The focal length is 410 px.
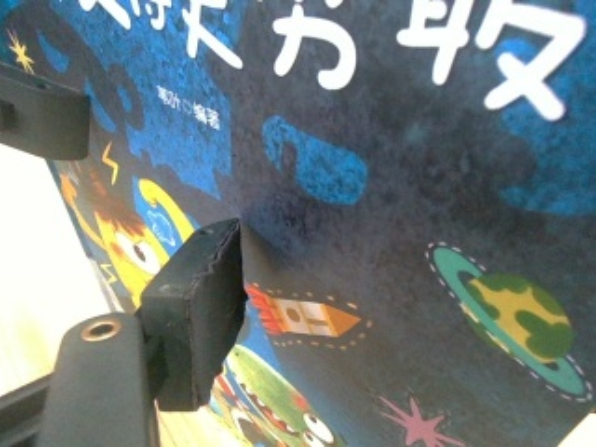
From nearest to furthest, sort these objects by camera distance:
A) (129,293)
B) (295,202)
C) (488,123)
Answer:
(488,123) < (295,202) < (129,293)

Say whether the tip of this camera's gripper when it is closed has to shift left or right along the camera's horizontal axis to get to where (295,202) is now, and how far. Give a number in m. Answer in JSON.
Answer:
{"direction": "left", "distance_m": 0.017}

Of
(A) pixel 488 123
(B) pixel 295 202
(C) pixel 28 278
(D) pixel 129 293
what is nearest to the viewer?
(A) pixel 488 123

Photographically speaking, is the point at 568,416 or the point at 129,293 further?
the point at 129,293

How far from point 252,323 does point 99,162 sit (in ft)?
0.29

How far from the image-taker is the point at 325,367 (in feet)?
0.36

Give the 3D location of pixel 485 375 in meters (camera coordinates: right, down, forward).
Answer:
(0.034, 0.028, 0.072)

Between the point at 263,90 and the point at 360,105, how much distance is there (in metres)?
0.02

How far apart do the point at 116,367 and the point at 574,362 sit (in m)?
0.07

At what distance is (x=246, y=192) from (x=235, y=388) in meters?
0.13

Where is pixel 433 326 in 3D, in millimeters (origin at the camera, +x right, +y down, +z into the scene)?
(26, 19, 75)

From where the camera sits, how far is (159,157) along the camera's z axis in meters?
0.11

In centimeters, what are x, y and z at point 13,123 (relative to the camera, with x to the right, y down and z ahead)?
(-8.7, -3.1, 12.9)

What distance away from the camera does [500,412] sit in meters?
0.07

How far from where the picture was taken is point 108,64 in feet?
0.41

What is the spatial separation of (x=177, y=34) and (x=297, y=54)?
3.6 centimetres

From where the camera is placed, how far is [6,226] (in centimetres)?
37.4

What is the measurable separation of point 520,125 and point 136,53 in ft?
0.33

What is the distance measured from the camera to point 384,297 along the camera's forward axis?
0.260 ft

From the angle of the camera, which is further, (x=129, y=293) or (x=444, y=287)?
(x=129, y=293)

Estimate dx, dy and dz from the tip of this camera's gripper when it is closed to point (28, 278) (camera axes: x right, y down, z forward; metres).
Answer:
(-0.224, 0.036, 0.215)

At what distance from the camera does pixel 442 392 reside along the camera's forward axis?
82 mm

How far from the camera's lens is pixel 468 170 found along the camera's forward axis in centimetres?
5.6

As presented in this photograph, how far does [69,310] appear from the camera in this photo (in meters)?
0.30

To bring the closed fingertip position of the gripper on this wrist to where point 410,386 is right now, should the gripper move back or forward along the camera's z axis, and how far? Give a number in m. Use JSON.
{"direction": "back", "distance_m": 0.024}

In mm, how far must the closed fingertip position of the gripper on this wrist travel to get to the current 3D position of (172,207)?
60

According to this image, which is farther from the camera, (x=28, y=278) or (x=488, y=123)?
(x=28, y=278)
